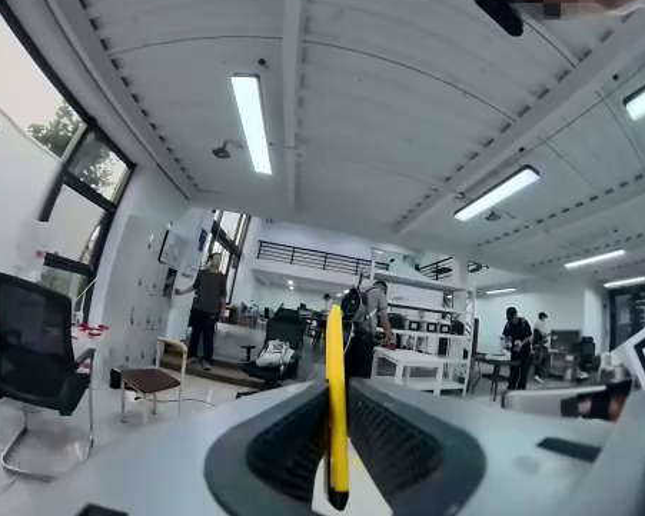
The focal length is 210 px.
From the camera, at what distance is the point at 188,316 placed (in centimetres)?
330.7

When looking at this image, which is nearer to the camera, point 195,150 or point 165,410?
point 165,410

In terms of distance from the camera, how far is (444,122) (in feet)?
5.598

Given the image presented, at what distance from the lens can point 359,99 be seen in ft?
5.598

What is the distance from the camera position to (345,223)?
3887 millimetres

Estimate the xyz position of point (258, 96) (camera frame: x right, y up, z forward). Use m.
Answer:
(-0.489, 1.220, 1.415)

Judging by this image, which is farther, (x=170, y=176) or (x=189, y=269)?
(x=189, y=269)

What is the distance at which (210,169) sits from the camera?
3.065 metres

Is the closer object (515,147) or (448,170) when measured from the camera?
(515,147)

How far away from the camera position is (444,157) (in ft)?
6.989

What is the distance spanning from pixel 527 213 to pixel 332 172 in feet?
9.897

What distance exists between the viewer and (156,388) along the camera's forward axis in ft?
3.712

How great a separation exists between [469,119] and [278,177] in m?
2.510

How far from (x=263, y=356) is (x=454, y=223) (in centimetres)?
359.5

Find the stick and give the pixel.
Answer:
(336, 398)

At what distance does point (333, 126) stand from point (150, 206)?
2.781 m

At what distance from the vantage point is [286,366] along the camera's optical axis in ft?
6.677

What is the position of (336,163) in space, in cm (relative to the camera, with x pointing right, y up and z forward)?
(17.2, 119.4, 262.9)
